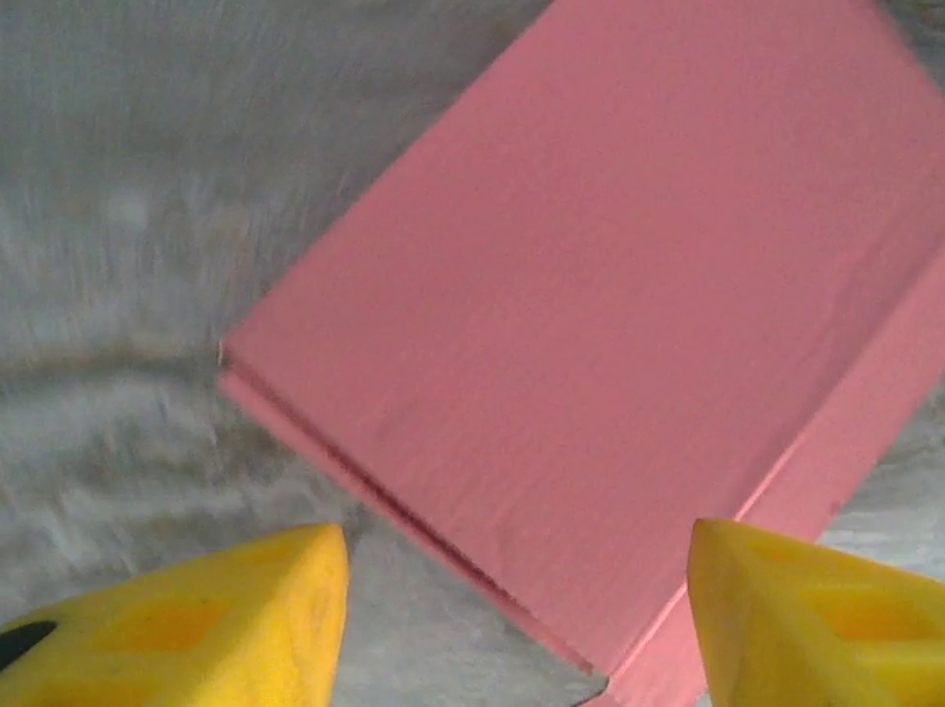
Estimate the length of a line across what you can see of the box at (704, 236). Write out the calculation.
Real size ≈ 20.0 cm
Endpoints: (434, 550), (888, 25)
Apparent size = √((888 − 434)² + (550 − 25)²) = 694 px
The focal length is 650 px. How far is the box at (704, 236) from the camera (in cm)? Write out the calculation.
Depth = focal length × real size ÷ apparent size = 650 × 20.0 ÷ 694 = 18.7 cm
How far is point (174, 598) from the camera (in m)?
0.071
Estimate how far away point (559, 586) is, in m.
0.164
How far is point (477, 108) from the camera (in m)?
0.164
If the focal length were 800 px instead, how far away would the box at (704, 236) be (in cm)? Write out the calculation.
Depth = focal length × real size ÷ apparent size = 800 × 20.0 ÷ 694 = 23.1 cm
